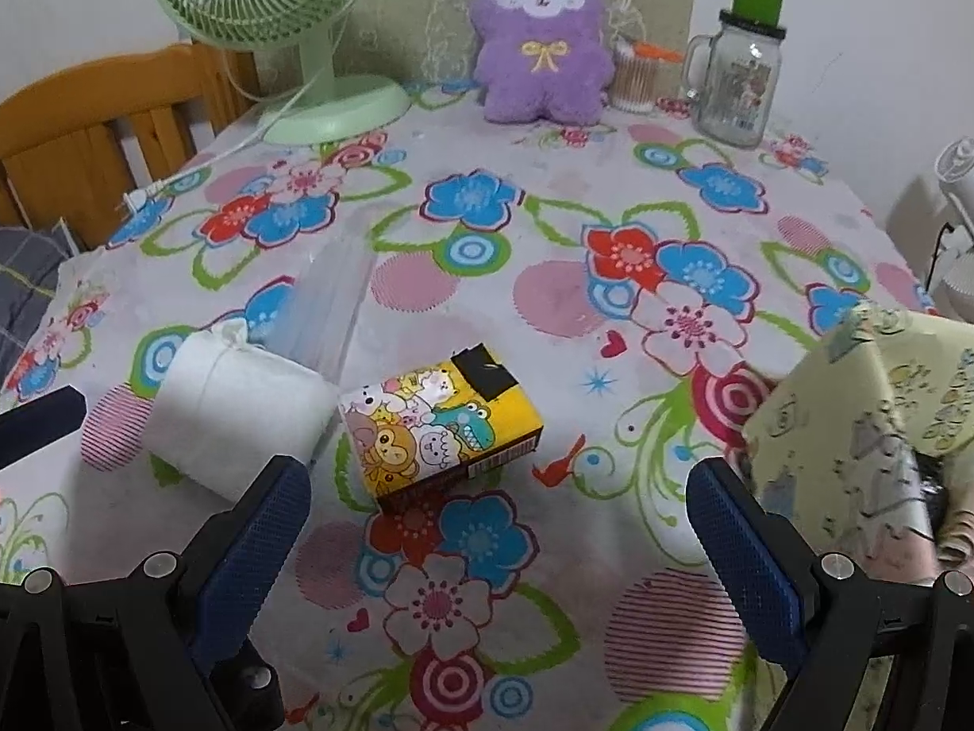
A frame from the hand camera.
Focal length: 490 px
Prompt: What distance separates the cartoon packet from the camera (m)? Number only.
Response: 0.189

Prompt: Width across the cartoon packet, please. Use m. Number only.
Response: 0.073

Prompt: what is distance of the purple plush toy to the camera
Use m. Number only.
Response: 0.406

